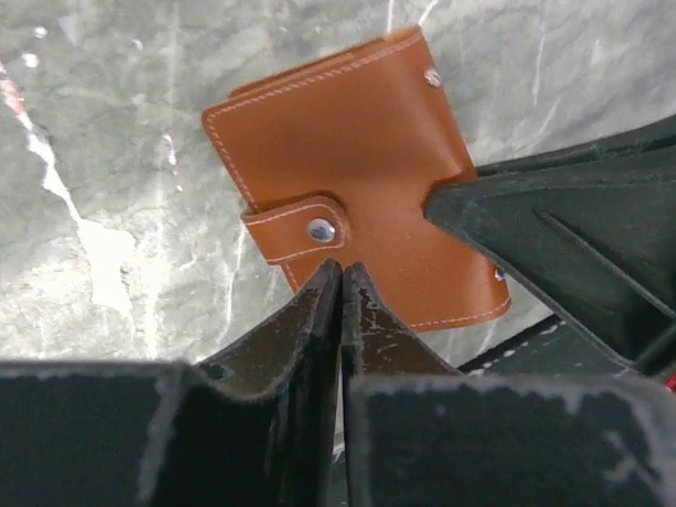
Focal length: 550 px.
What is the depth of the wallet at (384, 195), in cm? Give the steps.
Actual span ≈ 7.8 cm
Endpoints: (257, 244), (471, 163)
Span in pixels = √((471 - 257)² + (244 - 163)²) = 229 px
Depth = focal length × actual span / span in pixels = 550 × 7.8 / 229 = 18.7 cm
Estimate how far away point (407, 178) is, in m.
0.182
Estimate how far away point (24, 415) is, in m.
0.032
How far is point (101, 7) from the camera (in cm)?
16.5
